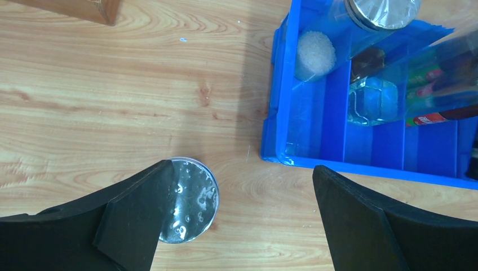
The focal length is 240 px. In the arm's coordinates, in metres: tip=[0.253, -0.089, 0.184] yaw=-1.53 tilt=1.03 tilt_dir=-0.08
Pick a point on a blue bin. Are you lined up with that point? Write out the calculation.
Blue bin: at (311, 138)
Going straight down, the gripper lands at: (217, 170)
Gap right in the picture: about 0.130 m
Gap up in the picture: about 0.048 m
Picture right, in the arm's axes = (cos(yaw), sin(yaw)) = (cos(-1.53), sin(-1.53)) = (0.041, -0.999)
Picture up, in the arm's axes = (-sin(yaw), cos(yaw)) = (0.999, 0.041)
Move = gap right * picture right + gap up * picture up = 0.130 * (0.041, -0.999) + 0.048 * (0.999, 0.041) = (0.053, -0.128) m
Target = tip + move = (0.253, -0.089) + (0.053, -0.128) = (0.306, -0.217) m
Length of the move = sqrt(0.053^2 + (-0.128)^2) = 0.139 m
Lined up (within 0.02 m)? 0.139 >= 0.02, so no
